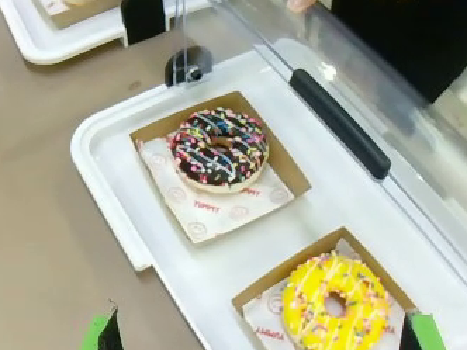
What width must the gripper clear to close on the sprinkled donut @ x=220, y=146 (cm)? 9.5 centimeters
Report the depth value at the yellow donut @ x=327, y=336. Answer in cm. 40.7 centimeters
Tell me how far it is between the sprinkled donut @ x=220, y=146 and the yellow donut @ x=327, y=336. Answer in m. 0.211 meters
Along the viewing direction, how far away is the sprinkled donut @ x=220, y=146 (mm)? 502 millimeters
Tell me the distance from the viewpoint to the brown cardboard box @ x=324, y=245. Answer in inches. 17.9 inches
